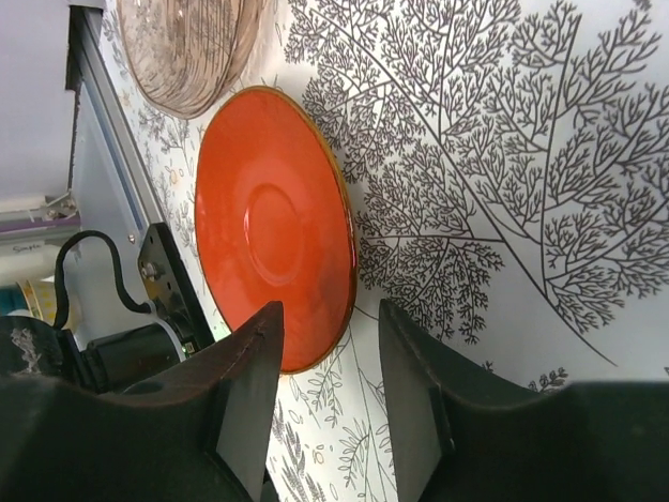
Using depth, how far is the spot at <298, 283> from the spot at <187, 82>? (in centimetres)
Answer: 14.2 cm.
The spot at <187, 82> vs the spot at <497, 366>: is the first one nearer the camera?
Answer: No.
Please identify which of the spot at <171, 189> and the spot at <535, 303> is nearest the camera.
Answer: The spot at <535, 303>.
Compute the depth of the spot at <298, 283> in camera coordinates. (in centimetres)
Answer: 17.2 cm.
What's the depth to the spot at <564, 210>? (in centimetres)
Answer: 10.2 cm.
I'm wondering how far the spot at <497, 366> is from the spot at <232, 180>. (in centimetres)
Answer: 13.5 cm.
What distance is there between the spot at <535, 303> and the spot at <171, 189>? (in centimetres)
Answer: 24.4 cm.
